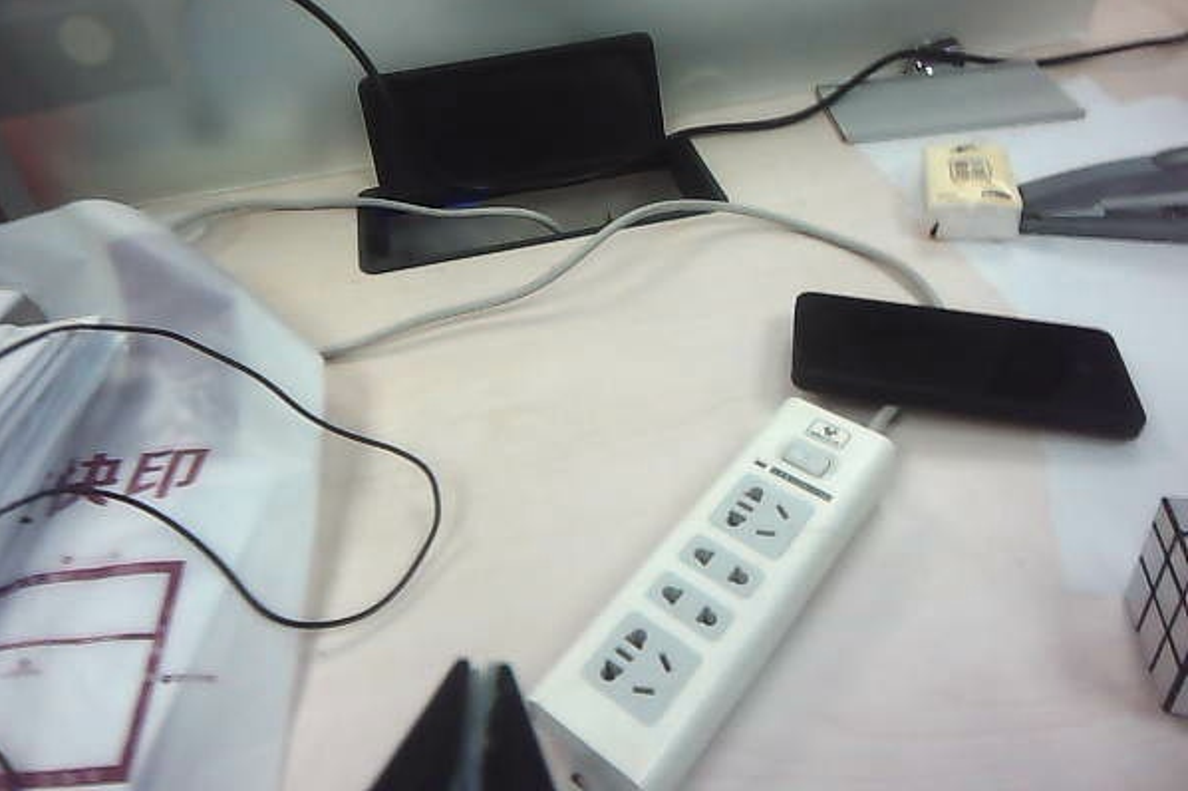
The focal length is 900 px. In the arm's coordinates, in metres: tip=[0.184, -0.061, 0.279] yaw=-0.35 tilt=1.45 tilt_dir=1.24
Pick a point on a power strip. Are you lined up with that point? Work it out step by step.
Power strip: pixel (638, 696)
Spot straight below the gripper: below the picture
Error right in the picture ≈ 0.006 m
Error up in the picture ≈ 0.134 m
Picture right, in the arm's axes = (cos(yaw), sin(yaw)) = (cos(-0.35), sin(-0.35)) = (0.939, -0.343)
Picture up, in the arm's axes = (-sin(yaw), cos(yaw)) = (0.343, 0.939)
Move = error right · picture right + error up · picture up = 0.006 · (0.939, -0.343) + 0.134 · (0.343, 0.939) = (0.052, 0.124) m
Goal = tip + move = (0.184, -0.061) + (0.052, 0.124) = (0.236, 0.063) m
Length of the move = √(0.052² + 0.124²) = 0.134 m
Lined up (within 0.02 m)? 0.134 ≥ 0.02, so no
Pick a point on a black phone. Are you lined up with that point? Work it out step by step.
Black phone: pixel (906, 354)
Spot straight below the gripper: below the picture
Error right in the picture ≈ 0.158 m
Error up in the picture ≈ 0.326 m
Picture right, in the arm's axes = (cos(yaw), sin(yaw)) = (cos(-0.35), sin(-0.35)) = (0.939, -0.343)
Picture up, in the arm's axes = (-sin(yaw), cos(yaw)) = (0.343, 0.939)
Move = error right · picture right + error up · picture up = 0.158 · (0.939, -0.343) + 0.326 · (0.343, 0.939) = (0.260, 0.252) m
Goal = tip + move = (0.184, -0.061) + (0.260, 0.252) = (0.444, 0.191) m
Length of the move = √(0.260² + 0.252²) = 0.362 m
Lined up (within 0.02 m)? 0.362 ≥ 0.02, so no
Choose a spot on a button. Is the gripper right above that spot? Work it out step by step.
Button: pixel (801, 454)
Spot straight below the gripper: below the picture
Error right in the picture ≈ 0.088 m
Error up in the picture ≈ 0.247 m
Picture right, in the arm's axes = (cos(yaw), sin(yaw)) = (cos(-0.35), sin(-0.35)) = (0.939, -0.343)
Picture up, in the arm's axes = (-sin(yaw), cos(yaw)) = (0.343, 0.939)
Move = error right · picture right + error up · picture up = 0.088 · (0.939, -0.343) + 0.247 · (0.343, 0.939) = (0.167, 0.202) m
Goal = tip + move = (0.184, -0.061) + (0.167, 0.202) = (0.351, 0.141) m
Length of the move = √(0.167² + 0.202²) = 0.262 m
Lined up (within 0.02 m)? 0.262 ≥ 0.02, so no
